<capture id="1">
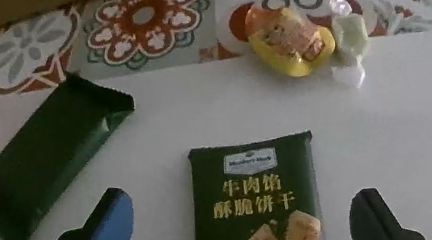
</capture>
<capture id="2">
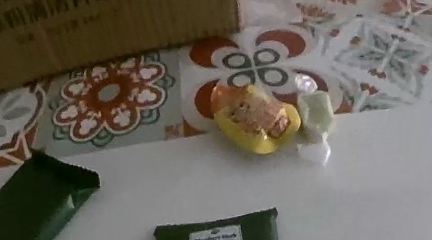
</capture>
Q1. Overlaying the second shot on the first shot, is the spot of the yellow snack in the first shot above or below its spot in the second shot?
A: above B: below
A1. A

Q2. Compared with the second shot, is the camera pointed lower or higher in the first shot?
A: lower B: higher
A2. A

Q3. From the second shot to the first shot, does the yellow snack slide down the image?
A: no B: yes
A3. A

